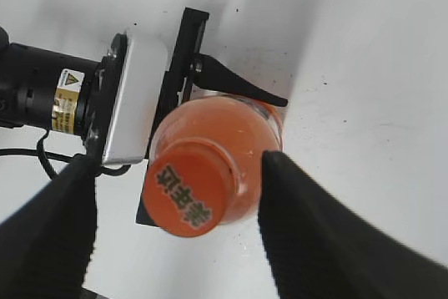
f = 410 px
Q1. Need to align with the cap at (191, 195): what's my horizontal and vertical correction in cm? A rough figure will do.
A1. right by 0, down by 1

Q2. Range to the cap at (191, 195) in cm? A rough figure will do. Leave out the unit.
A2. 13

